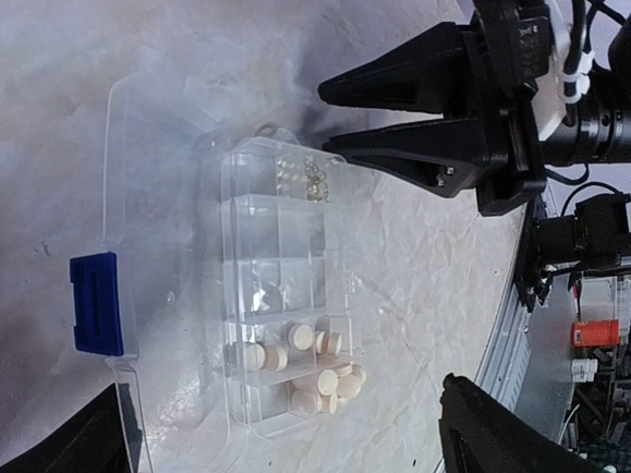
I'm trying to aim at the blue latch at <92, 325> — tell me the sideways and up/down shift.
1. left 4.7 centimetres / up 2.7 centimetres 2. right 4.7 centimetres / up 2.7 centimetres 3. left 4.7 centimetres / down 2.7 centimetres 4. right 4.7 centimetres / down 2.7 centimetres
1
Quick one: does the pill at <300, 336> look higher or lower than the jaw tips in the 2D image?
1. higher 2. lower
1
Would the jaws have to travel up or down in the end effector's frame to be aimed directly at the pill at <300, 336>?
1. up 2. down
2
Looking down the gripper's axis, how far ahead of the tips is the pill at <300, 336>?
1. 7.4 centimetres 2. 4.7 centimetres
1
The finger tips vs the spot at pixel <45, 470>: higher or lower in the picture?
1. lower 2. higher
2
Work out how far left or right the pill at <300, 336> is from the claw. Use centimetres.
right 0.7 centimetres
